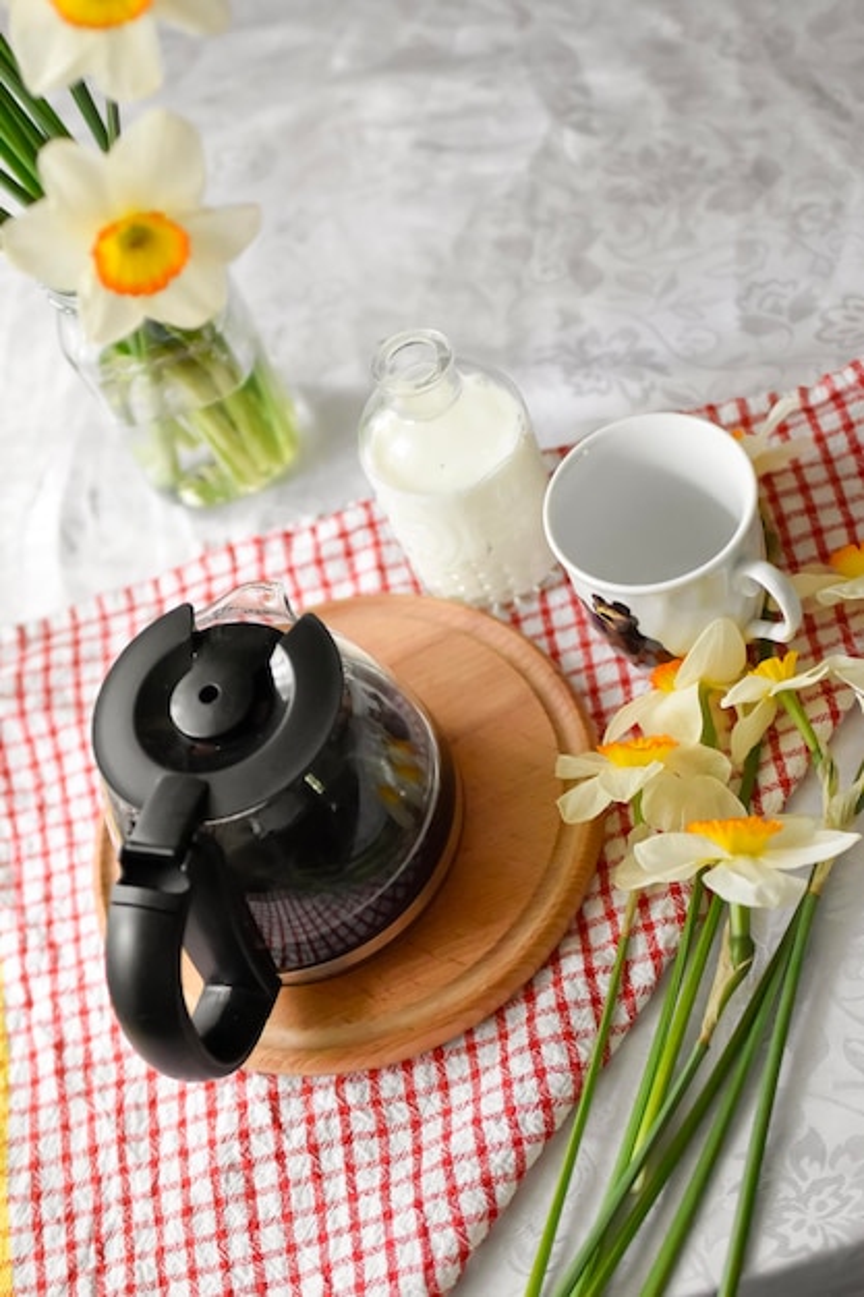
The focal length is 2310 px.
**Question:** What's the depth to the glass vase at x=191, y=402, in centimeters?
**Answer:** The distance between the lens and the glass vase at x=191, y=402 is 105 cm.

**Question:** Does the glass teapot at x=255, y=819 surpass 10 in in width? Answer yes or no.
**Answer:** No

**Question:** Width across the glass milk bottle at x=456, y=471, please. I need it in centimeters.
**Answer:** The physical width of the glass milk bottle at x=456, y=471 comes out to 7 cm.

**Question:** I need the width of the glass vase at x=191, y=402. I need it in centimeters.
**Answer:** The glass vase at x=191, y=402 is roughly 9 cm across.

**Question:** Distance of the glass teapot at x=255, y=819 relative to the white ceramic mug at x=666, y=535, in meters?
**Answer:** Taking depth into account, the white ceramic mug at x=666, y=535 and the glass teapot at x=255, y=819 are 0.23 m apart.

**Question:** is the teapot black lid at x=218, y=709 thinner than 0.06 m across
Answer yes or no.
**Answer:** No

